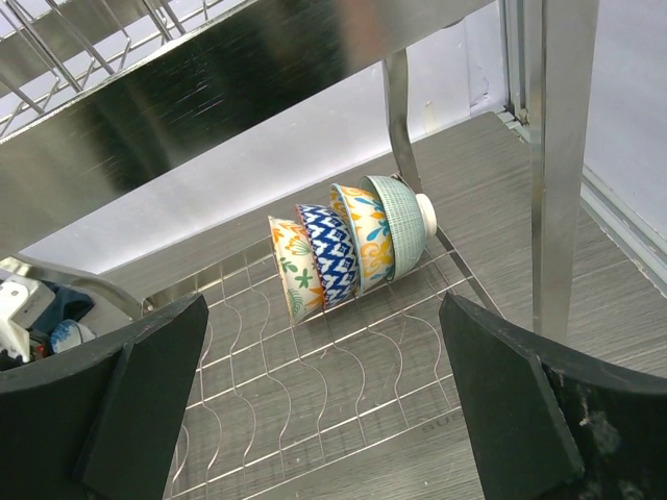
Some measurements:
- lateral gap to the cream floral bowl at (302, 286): left: 2.2 centimeters
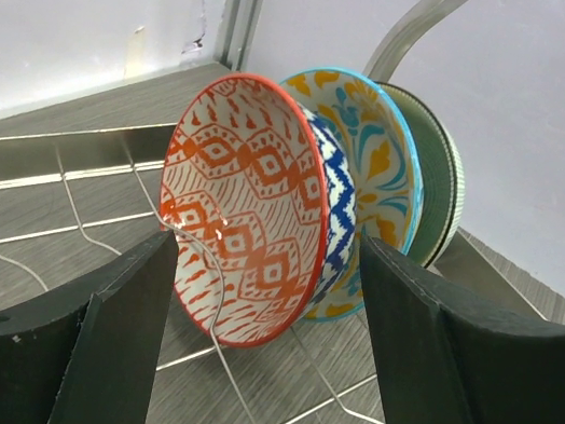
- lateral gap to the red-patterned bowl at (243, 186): left: 1.5 centimeters
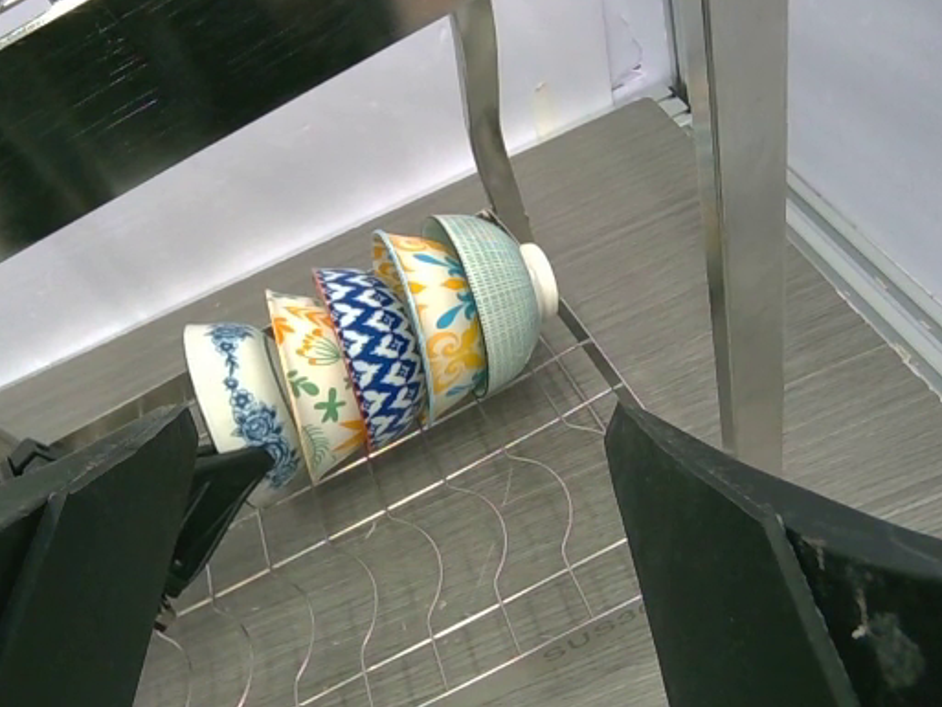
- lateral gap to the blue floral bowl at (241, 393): left: 8.8 centimeters
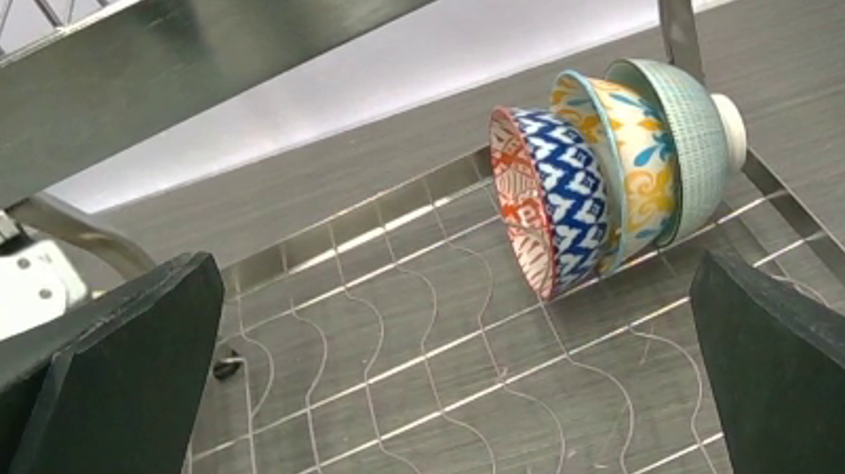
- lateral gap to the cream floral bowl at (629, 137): right: 8.8 centimeters
